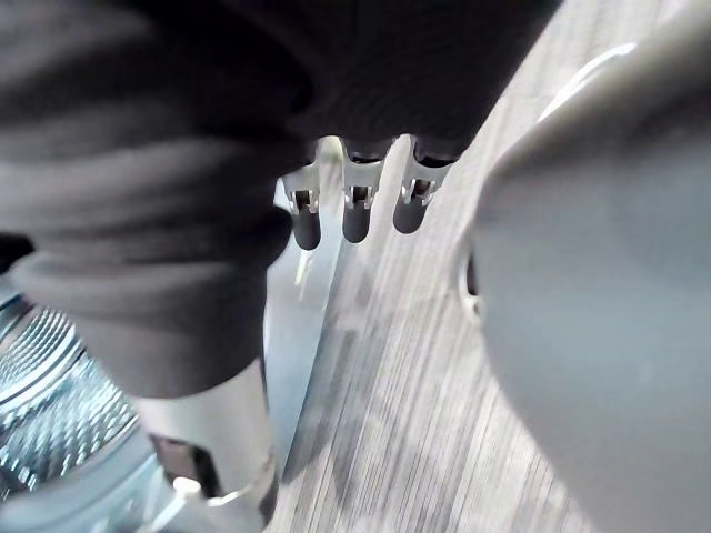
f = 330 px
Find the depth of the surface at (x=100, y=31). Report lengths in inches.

1.3 in

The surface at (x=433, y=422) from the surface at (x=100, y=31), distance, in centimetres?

63.1 cm

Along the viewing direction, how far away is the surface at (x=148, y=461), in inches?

17.0 in

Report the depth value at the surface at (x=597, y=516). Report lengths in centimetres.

14.7 cm

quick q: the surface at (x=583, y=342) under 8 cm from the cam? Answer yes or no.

no

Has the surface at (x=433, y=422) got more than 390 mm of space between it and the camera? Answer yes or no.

yes

